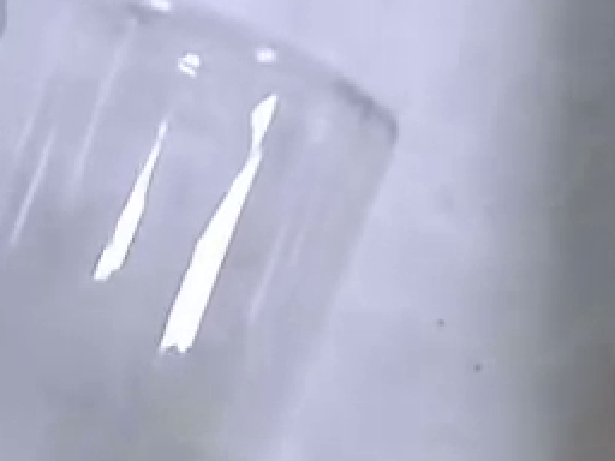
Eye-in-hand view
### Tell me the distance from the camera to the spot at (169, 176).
Approx. 15.2 cm.

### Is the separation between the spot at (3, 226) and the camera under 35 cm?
Yes.

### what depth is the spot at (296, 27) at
Approx. 15.3 cm.

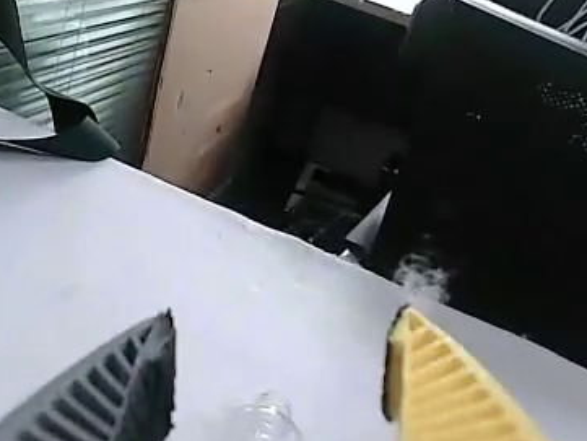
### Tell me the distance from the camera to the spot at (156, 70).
Approx. 103.1 cm.

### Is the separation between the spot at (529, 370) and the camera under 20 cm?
No.

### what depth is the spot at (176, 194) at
Approx. 53.8 cm.

